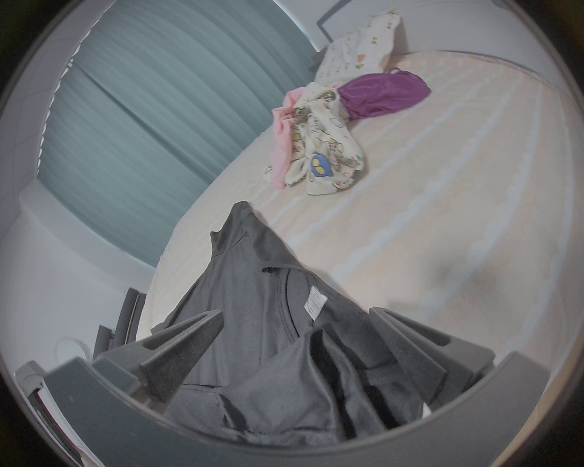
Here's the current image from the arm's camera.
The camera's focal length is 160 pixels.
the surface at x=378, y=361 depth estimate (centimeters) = 9.1
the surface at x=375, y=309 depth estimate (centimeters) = 8.3
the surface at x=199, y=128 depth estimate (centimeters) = 112.5
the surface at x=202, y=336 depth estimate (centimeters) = 6.5
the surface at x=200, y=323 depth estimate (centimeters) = 6.7
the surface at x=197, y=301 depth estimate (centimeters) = 29.9
